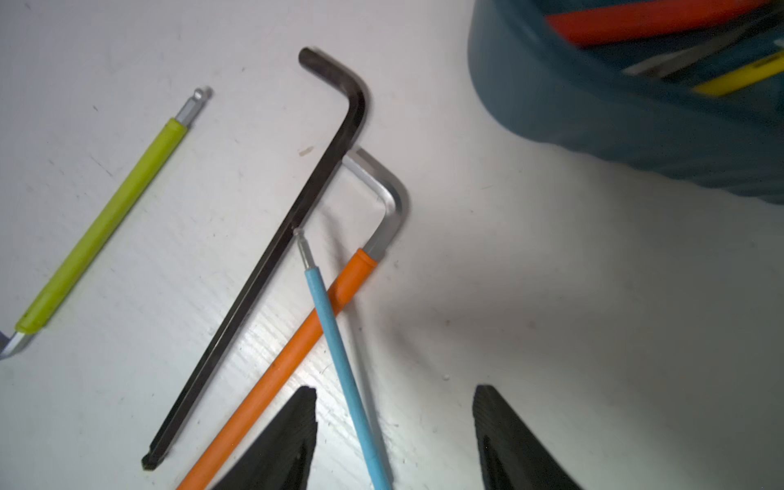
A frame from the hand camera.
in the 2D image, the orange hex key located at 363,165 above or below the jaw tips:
above
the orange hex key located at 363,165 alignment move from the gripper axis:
15mm left, then 59mm up
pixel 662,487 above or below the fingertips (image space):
below
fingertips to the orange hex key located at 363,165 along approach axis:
72mm
